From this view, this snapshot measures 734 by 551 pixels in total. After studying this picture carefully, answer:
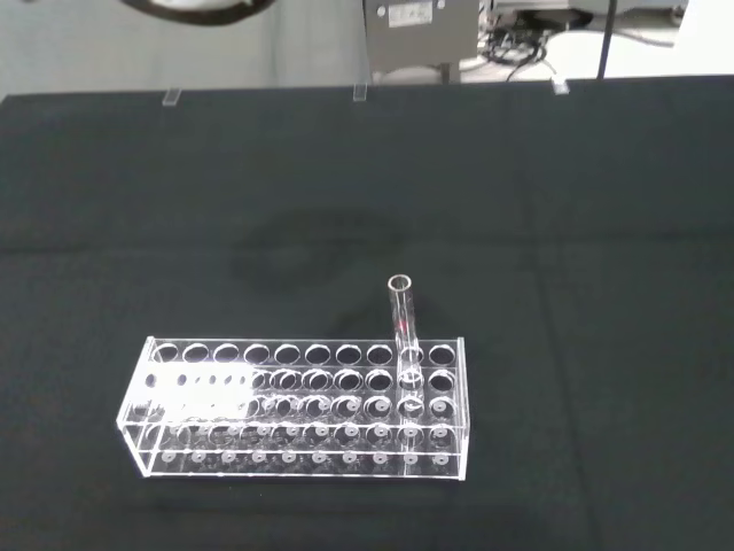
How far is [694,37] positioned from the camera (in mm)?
1467

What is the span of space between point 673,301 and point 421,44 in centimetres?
169.1

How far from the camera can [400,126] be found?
897 millimetres

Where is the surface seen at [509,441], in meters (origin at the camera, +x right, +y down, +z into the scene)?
(0.111, 0.132, 0.561)

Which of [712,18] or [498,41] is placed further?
[498,41]

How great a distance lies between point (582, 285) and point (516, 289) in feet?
0.209

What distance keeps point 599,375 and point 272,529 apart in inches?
11.80

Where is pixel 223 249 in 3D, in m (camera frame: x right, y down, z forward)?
(-0.155, -0.028, 0.737)

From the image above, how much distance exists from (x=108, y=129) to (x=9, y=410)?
17.31 inches

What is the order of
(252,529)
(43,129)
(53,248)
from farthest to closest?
(43,129), (53,248), (252,529)

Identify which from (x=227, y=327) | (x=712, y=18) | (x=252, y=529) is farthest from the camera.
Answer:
(x=712, y=18)

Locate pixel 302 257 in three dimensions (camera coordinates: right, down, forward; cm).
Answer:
(-7.1, -2.0, 72.4)

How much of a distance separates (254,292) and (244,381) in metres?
0.152

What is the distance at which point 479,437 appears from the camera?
1.848 ft

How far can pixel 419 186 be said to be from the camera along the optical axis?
2.646 ft

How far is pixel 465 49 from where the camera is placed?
2.240 m

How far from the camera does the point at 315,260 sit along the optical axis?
0.721m

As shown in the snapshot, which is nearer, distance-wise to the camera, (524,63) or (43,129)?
(43,129)

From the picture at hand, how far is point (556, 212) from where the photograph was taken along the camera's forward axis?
76.4 centimetres

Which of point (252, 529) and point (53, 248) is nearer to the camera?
point (252, 529)

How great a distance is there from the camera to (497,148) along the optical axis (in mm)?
855

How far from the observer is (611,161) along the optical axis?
32.64 inches

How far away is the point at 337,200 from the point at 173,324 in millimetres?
237
